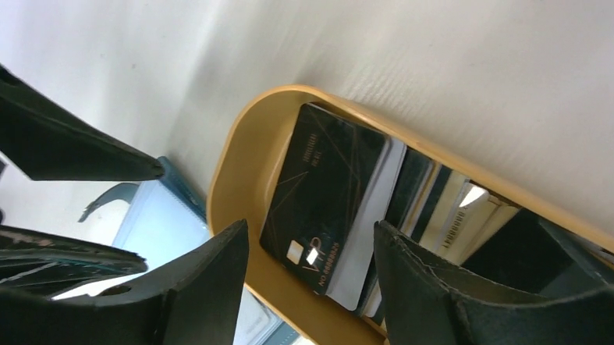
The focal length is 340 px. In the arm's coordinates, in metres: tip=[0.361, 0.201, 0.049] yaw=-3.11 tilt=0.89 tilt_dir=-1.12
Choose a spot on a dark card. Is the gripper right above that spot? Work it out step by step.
Dark card: pixel (335, 154)
Going straight down, the gripper lands at: (328, 218)
Error right in the image ≈ 0.003 m
Error up in the image ≈ 0.031 m
Image right, in the arm's axes = (cos(yaw), sin(yaw)) = (cos(-3.11), sin(-3.11)) = (-1.000, -0.032)
Image up, in the arm's axes = (-sin(yaw), cos(yaw)) = (0.032, -1.000)
Move = error right × image right + error up × image up = 0.003 × (-1.000, -0.032) + 0.031 × (0.032, -1.000) = (-0.002, -0.031) m
New position = tip + move = (0.361, 0.201) + (-0.002, -0.031) = (0.359, 0.170) m
Distance to move = √((-0.002)² + (-0.031)²) = 0.031 m
Lined up (within 0.02 m)? 0.031 ≥ 0.02, so no
